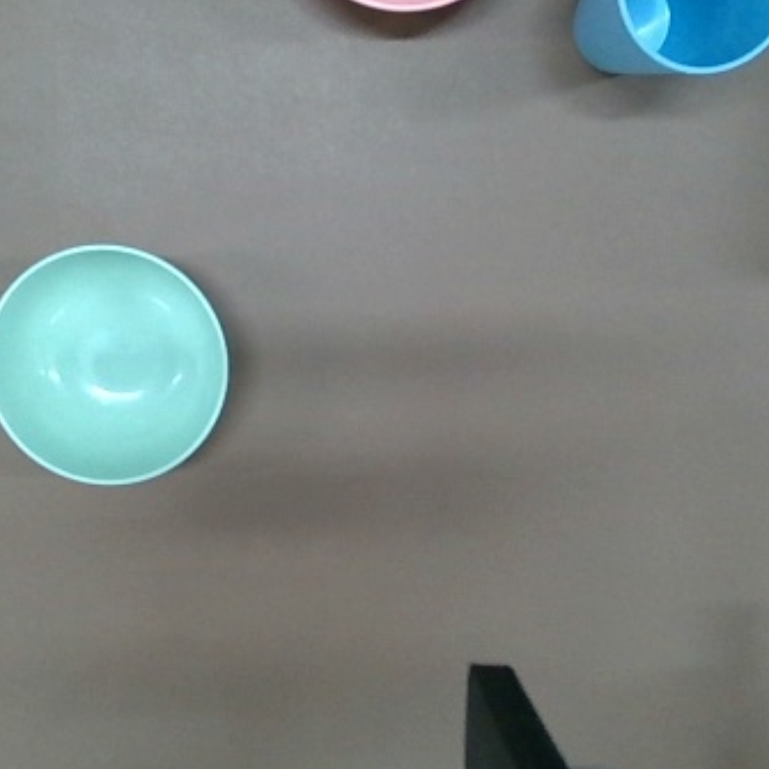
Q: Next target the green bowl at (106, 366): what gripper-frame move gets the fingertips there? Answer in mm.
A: To land the fingertips on the green bowl, translate the gripper 85 mm left, 13 mm up and 376 mm forward.
